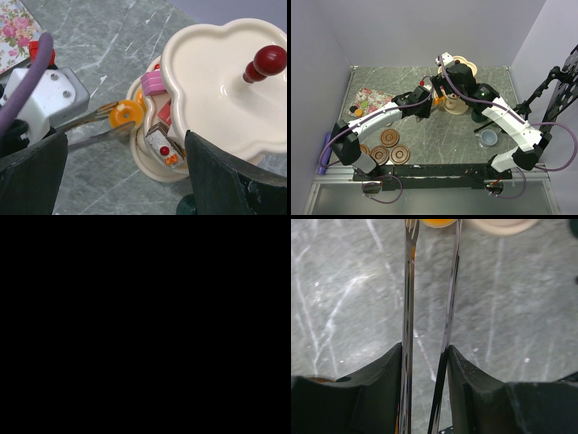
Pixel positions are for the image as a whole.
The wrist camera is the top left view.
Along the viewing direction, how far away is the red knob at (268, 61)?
215 millimetres
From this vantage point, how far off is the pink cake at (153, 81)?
352 millimetres
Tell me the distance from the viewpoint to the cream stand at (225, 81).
286 millimetres
